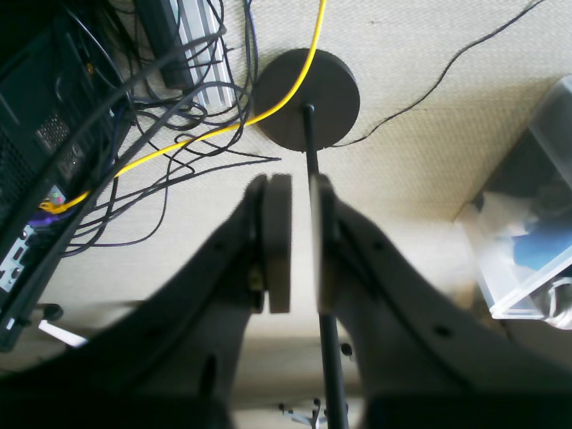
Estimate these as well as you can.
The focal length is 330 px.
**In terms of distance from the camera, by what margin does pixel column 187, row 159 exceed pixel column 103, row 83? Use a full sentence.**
With pixel column 103, row 83 set to zero depth, pixel column 187, row 159 sits at 0.219 m.

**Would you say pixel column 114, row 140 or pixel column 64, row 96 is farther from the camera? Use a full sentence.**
When pixel column 114, row 140 and pixel column 64, row 96 are compared by camera distance, the farther is pixel column 114, row 140.

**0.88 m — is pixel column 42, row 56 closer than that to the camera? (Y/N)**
Y.

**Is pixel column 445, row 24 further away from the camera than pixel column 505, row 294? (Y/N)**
N.

